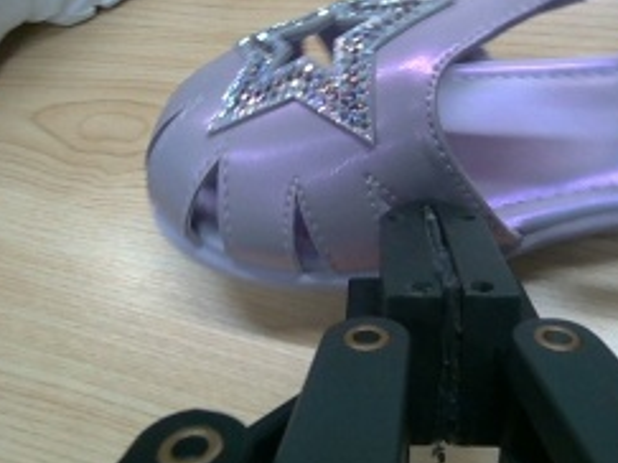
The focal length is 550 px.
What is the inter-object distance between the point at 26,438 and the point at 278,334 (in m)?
0.061

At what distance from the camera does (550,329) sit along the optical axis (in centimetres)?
6.9

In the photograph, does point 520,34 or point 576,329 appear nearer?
point 576,329

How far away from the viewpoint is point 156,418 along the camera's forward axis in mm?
130

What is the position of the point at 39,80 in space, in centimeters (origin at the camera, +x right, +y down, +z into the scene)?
(-9.4, -5.4, 20.6)

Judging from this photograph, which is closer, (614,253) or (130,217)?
(614,253)

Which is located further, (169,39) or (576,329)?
(169,39)

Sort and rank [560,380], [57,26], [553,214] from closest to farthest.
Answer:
[560,380] → [553,214] → [57,26]

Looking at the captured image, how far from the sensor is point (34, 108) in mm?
198

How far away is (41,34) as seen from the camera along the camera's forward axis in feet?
0.722

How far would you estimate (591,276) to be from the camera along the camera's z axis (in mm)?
121

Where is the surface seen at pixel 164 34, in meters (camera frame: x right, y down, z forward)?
(-0.051, -0.071, 0.204)

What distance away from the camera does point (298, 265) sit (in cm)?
11.9

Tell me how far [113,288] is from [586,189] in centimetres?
12.2

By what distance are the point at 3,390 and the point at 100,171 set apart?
0.065 meters

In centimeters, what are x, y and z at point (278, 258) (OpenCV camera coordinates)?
(-0.6, 0.6, 12.6)

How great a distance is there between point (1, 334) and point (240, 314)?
0.210 feet

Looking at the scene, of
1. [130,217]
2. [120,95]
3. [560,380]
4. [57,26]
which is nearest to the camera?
[560,380]

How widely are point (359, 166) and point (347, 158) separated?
0.035 ft

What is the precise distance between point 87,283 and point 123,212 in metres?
0.022

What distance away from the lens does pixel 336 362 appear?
2.60 inches

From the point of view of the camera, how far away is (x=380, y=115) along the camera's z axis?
105 millimetres

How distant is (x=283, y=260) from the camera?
0.125 meters
